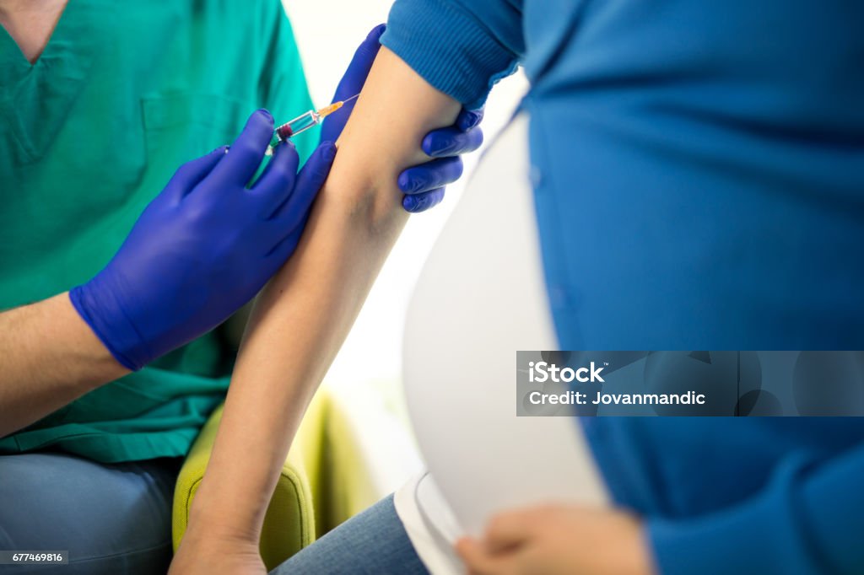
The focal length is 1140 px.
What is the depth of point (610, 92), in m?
0.53
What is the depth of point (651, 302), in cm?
49.9
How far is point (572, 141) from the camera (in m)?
0.53
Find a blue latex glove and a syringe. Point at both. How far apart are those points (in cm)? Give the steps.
Blue latex glove: pixel (202, 245), depth ~ 66.5 cm
Syringe: pixel (303, 122), depth ~ 71.0 cm
Gap in the image plane ~ 9.5 cm
Depth gap = 71.0 - 66.5 = 4.5 cm
Total distance = sqrt(gap in the image plane**2 + depth gap**2) = sqrt(9.5**2 + 4.5**2) = 10.5 cm
